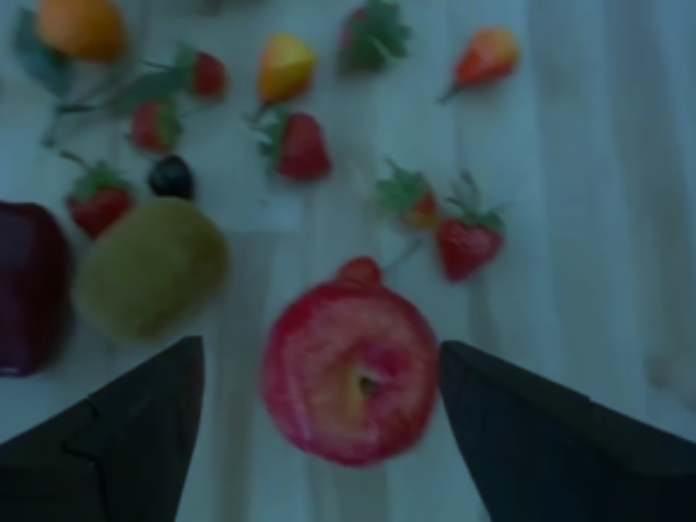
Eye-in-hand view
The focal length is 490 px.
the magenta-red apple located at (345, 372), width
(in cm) About 7.2 centimeters across.
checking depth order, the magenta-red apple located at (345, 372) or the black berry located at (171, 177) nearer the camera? Looks like the magenta-red apple.
